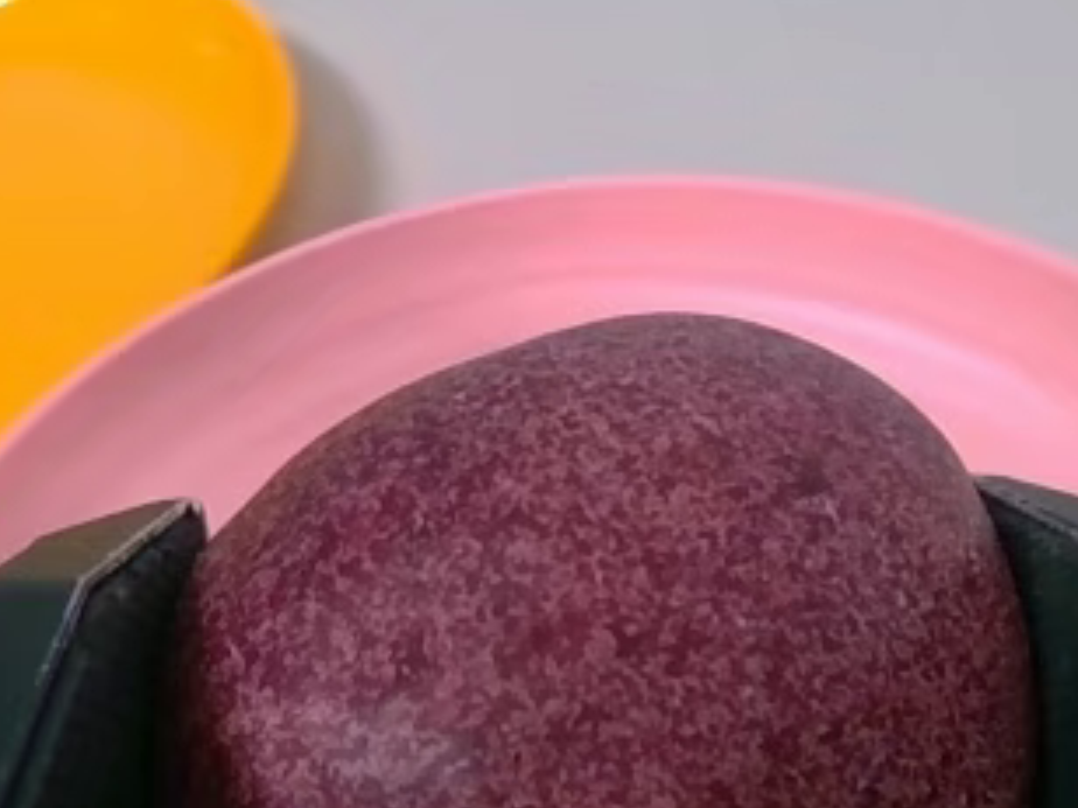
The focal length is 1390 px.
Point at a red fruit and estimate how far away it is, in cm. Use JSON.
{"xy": [603, 743], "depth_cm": 7.4}
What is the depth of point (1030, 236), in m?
0.246
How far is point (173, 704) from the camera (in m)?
0.085
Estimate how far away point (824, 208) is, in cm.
22.6
